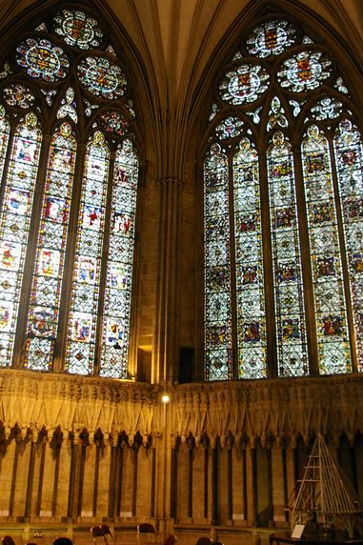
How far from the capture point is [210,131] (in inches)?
798

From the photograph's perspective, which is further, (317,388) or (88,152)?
(88,152)

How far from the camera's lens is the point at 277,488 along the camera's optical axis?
49.7 ft

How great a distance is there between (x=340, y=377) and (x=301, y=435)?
160 cm

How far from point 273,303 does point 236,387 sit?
289cm

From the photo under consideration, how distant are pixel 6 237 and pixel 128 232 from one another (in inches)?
137

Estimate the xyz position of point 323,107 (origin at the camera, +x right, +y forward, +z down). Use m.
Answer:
(4.23, 19.52, -4.93)

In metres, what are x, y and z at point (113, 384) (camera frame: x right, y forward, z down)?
(-1.67, 16.09, 2.76)

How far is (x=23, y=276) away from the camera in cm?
1692

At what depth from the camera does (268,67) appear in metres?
20.5

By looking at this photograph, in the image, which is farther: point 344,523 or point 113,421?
point 113,421

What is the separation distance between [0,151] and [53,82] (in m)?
3.11

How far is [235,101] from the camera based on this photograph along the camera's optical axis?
20479 mm

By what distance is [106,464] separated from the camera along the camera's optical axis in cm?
1562

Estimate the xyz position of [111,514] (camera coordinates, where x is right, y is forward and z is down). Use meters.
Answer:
(-1.64, 15.39, 5.68)

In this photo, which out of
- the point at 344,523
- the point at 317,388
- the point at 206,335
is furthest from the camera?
the point at 206,335

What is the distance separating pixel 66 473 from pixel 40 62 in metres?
12.1

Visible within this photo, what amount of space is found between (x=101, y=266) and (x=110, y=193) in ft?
7.60

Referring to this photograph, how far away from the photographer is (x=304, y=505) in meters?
13.6

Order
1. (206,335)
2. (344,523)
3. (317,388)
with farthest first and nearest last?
(206,335), (317,388), (344,523)

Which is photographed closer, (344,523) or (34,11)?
(344,523)

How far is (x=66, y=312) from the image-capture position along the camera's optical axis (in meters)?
17.1

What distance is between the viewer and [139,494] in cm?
1570
